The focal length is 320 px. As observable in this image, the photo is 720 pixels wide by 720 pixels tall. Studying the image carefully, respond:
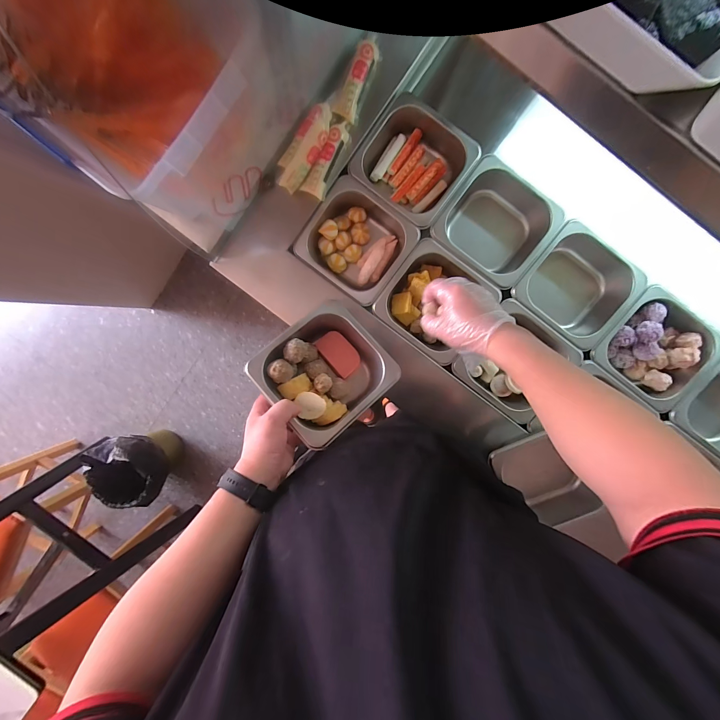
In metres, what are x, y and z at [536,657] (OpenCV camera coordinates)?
(0.089, 0.149, 0.162)

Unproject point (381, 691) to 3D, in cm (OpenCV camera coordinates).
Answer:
(1.1, 16.9, 16.4)

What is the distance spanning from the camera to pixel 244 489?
38.4 cm

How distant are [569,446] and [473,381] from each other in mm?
248

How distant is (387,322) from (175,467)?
1.431m

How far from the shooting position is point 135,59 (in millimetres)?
520

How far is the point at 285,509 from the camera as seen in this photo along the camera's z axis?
1.131 ft

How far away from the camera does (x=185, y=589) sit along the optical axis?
315 millimetres

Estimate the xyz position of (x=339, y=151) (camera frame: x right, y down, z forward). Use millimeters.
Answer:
(-33, -345, 533)

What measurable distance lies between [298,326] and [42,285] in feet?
3.821

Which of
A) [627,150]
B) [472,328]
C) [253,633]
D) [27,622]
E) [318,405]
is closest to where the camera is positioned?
[253,633]

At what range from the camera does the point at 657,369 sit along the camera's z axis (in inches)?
23.27

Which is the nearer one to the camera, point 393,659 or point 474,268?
point 393,659

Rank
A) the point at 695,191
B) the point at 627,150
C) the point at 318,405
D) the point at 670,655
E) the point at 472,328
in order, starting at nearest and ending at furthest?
the point at 670,655 < the point at 472,328 < the point at 318,405 < the point at 695,191 < the point at 627,150

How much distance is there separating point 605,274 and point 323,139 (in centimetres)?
54.5

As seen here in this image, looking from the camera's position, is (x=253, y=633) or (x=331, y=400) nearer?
(x=253, y=633)

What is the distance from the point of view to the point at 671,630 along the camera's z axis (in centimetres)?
16.8

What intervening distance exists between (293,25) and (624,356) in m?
0.801

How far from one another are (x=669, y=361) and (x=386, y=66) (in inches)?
27.87

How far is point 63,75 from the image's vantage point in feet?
1.561

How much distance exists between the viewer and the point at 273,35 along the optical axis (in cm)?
51.6

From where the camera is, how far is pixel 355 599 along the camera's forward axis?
217 millimetres
